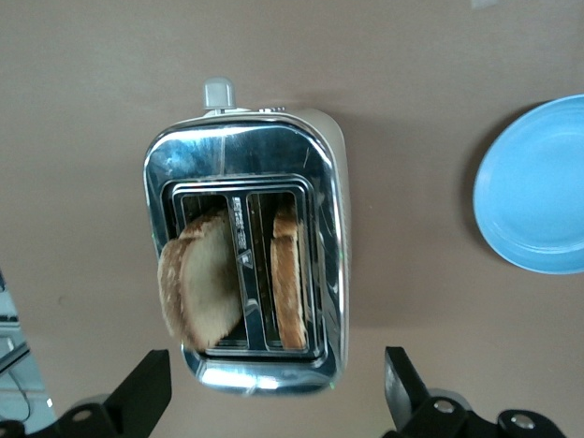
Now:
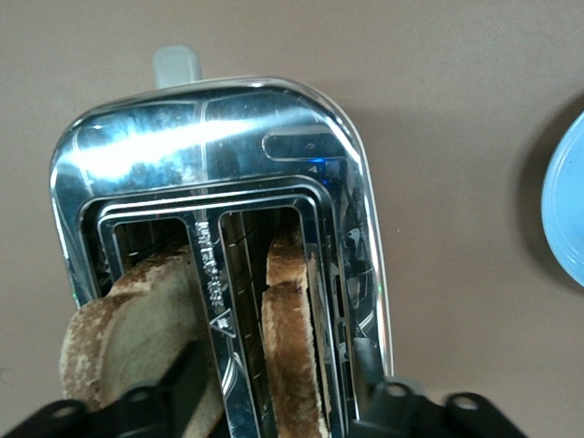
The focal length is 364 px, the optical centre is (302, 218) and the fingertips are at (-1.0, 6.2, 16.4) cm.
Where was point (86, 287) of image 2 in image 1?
[163, 232]
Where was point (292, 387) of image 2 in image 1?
[285, 290]
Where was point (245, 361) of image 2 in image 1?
[257, 283]
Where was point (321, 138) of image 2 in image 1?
[308, 152]
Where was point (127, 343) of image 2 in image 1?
[193, 265]
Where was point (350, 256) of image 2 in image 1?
[323, 223]
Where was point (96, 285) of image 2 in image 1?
[168, 231]
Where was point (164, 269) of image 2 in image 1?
[210, 224]
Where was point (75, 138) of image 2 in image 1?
[162, 143]
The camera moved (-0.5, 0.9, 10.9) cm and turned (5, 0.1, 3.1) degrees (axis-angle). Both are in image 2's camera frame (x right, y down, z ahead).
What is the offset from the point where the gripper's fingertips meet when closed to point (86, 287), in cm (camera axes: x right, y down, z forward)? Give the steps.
Match in image 1: (163, 232)
Lens distortion: small
Corrected for the turn = (163, 232) rotated by (-5, -0.1, -3.1) degrees = (163, 272)
Disparity in x = 163 - 86 = 77 px
Pixels from centre = 163 - 302 = -139 px
Depth = (focal length * move right - pixels from centre * move ahead) / disparity = (364 * (-0.5) - (-139) * 10.9) / 77 = (-182 - (-1515.1)) / 77 = 1333.1 / 77 = 17.3 cm
Right of the camera = (x - centre x) * depth / focal length = (86 - 302) * 17.3 / 364 = -10.3 cm
Down from the camera = (y - centre y) * depth / focal length = (287 - 218) * 17.3 / 364 = 3.3 cm
From the fingertips = (right, down, depth) - fingertips = (-10.3, 3.3, 17.3) - (-1.0, 6.2, 16.4) = (-9.3, -2.9, 0.9) cm
Would the fingertips close on that exact spot? no
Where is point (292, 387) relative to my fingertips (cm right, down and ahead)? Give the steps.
Match in image 1: (285, 290)
Lens distortion: small
Corrected for the turn = (285, 290) rotated by (-5, -0.1, -3.1) degrees = (289, 325)
Disparity in y = 325 - 387 = -62 px
Pixels from centre = 325 - 218 = 107 px
Depth = (focal length * move down - pixels from centre * move ahead) / disparity = (364 * 0.9 - 107 * 10.9) / (-62) = (327.6 - 1166.3) / (-62) = -838.7 / (-62) = 13.5 cm
Right of the camera = (x - centre x) * depth / focal length = (292 - 302) * 13.5 / 364 = -0.4 cm
Down from the camera = (y - centre y) * depth / focal length = (387 - 218) * 13.5 / 364 = 6.3 cm
From the fingertips = (right, down, depth) - fingertips = (-0.4, 6.3, 13.5) - (-1.0, 6.2, 16.4) = (0.6, 0.1, -2.9) cm
Would the fingertips close on that exact spot? maybe
